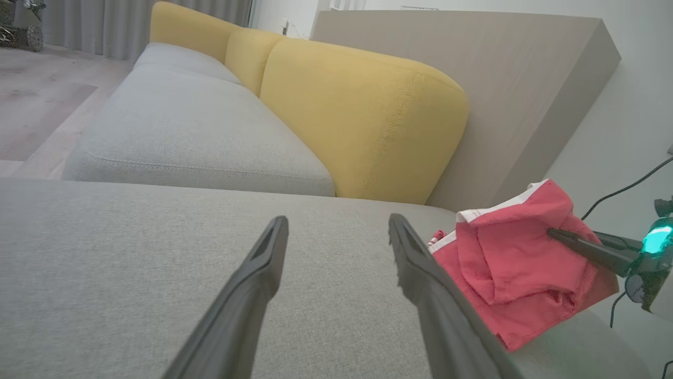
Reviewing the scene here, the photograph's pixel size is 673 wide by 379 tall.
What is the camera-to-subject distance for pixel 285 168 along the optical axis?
0.629 m

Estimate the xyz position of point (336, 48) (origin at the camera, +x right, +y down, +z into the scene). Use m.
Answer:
(-0.002, -0.551, 0.920)

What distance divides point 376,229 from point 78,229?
36.2cm

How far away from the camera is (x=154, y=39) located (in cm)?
216.9

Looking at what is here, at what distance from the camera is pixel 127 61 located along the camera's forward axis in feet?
8.657

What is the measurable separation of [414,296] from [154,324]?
0.199 m

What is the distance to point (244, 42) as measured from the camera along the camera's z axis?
1.813 meters

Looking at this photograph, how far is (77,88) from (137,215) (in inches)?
81.37

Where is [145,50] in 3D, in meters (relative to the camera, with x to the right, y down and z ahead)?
(-1.317, -1.034, 1.700)

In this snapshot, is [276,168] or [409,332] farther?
[276,168]

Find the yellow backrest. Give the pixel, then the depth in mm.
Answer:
(368,121), 674 mm

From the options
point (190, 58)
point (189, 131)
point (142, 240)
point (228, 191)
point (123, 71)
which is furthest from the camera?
point (123, 71)

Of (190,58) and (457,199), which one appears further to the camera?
(190,58)

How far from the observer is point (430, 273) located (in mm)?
73

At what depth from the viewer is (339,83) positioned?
797mm

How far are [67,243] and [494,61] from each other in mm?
955

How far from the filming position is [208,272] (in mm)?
239

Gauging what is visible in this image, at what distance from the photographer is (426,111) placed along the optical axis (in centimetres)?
63.8
